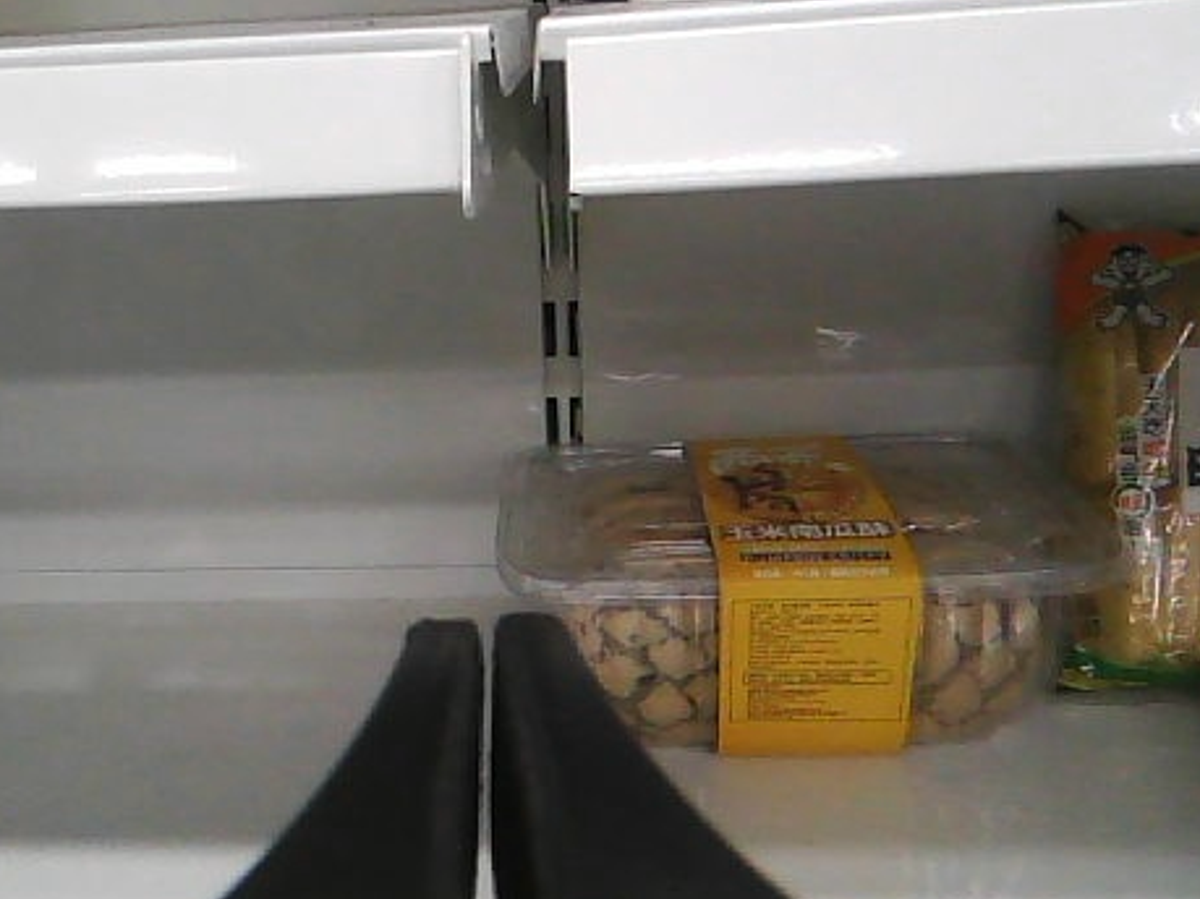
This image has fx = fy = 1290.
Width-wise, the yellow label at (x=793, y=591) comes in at 0.073 metres.
